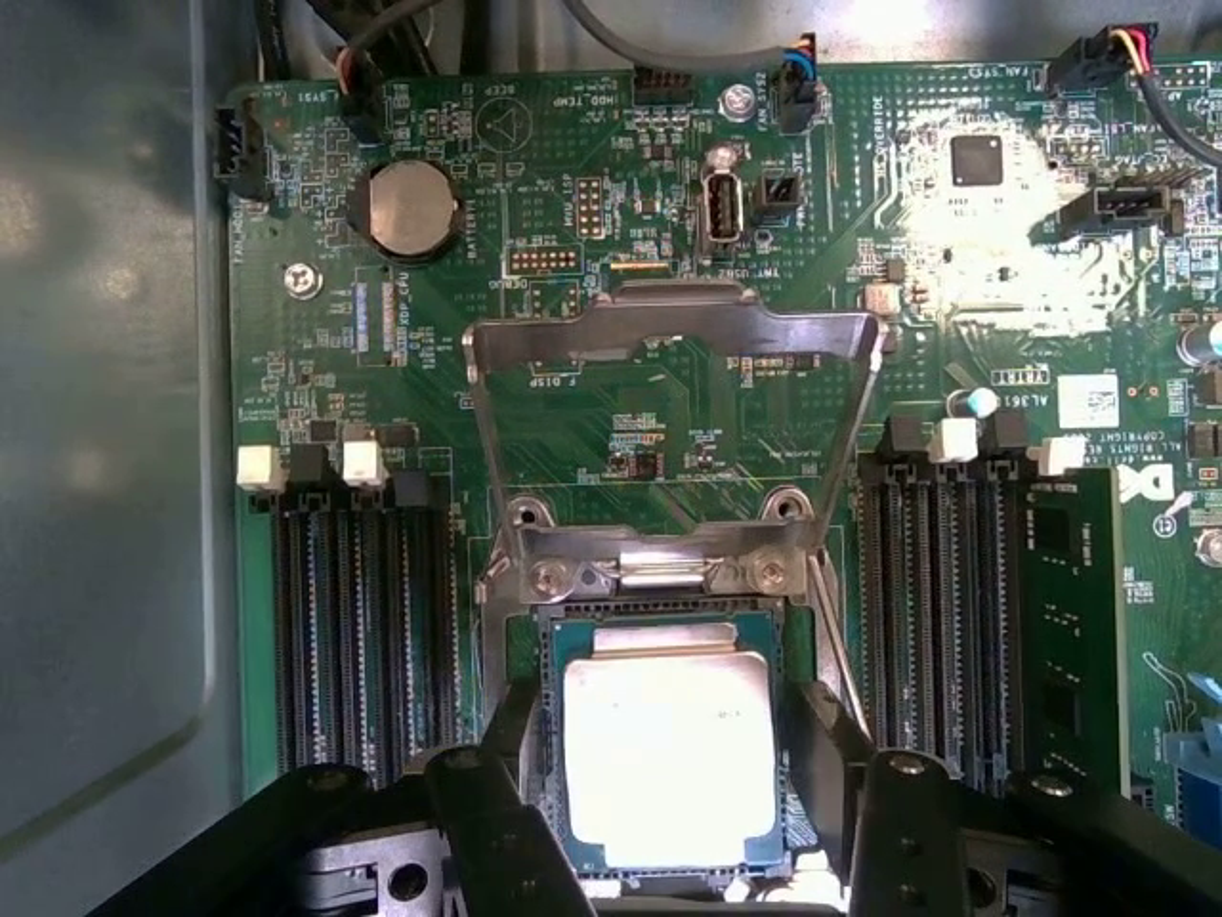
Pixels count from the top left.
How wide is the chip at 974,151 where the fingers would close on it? 11 mm.
